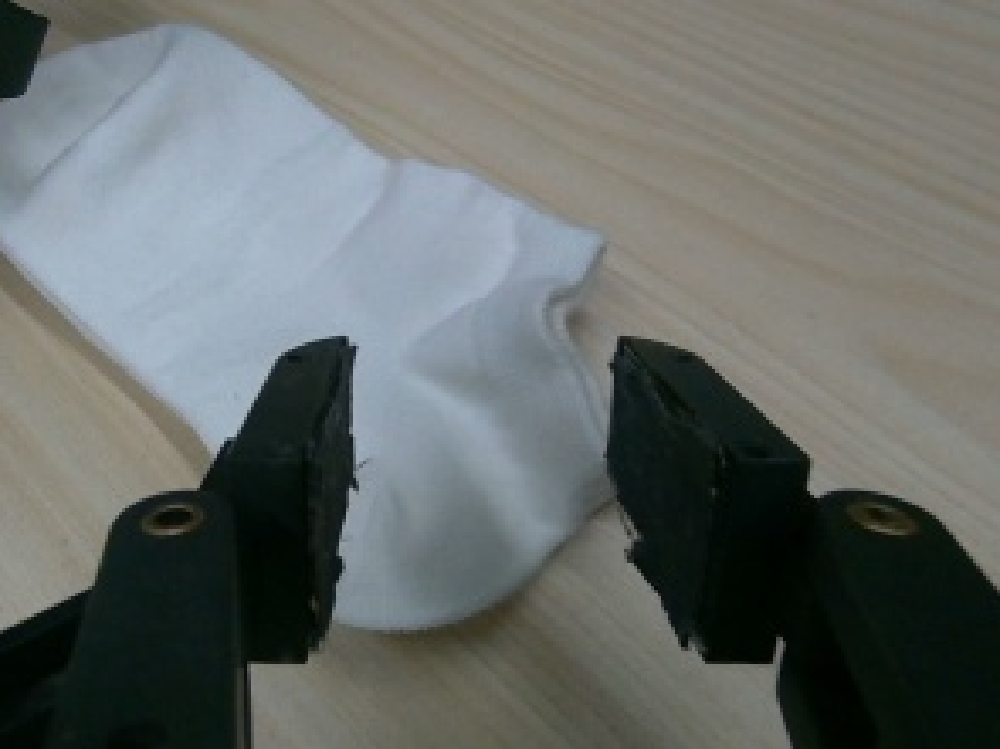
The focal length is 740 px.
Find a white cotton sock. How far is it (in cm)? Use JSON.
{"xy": [201, 218], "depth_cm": 17.8}
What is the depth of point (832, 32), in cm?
20.9
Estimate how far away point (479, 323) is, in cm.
14.9
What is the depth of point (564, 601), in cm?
13.4
